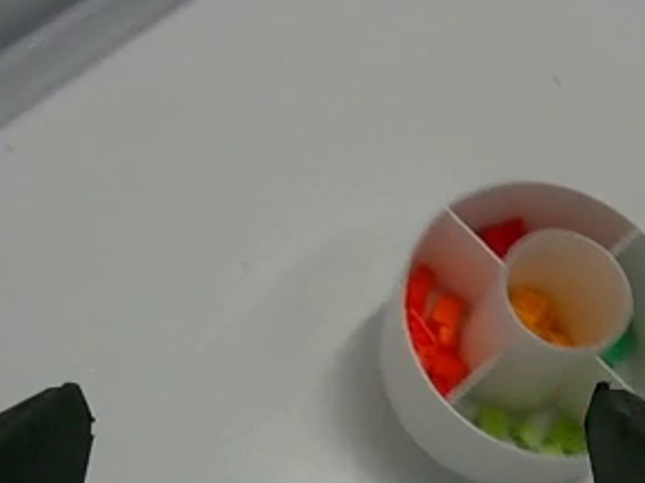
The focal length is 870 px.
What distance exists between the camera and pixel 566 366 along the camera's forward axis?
398mm

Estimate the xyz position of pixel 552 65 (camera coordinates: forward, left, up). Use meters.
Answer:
(0.617, -0.163, 0.124)

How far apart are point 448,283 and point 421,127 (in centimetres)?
14.2

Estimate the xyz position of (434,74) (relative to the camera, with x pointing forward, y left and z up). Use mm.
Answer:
(601, -77, 113)

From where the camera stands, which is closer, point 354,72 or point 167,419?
point 167,419

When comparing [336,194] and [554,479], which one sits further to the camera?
[336,194]

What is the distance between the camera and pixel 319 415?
1.566ft

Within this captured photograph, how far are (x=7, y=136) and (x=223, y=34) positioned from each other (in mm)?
155

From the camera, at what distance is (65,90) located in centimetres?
56.3

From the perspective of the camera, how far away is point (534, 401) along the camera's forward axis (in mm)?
441

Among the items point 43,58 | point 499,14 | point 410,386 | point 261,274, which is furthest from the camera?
point 499,14

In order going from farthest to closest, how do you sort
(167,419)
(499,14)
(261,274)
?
(499,14), (261,274), (167,419)

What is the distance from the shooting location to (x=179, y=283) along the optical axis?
0.507 meters

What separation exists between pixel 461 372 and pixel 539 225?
0.097 m

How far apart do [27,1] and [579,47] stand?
1.234ft

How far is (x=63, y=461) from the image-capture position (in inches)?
5.41

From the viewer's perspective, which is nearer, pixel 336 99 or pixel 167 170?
pixel 167 170

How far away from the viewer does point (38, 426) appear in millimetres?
128

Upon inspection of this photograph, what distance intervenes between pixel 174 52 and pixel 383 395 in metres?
0.266

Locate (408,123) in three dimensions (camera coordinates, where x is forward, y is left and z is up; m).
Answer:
(0.579, -0.057, 0.077)

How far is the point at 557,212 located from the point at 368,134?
151 millimetres

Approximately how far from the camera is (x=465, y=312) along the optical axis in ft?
1.537

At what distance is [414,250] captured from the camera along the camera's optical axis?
42.9cm
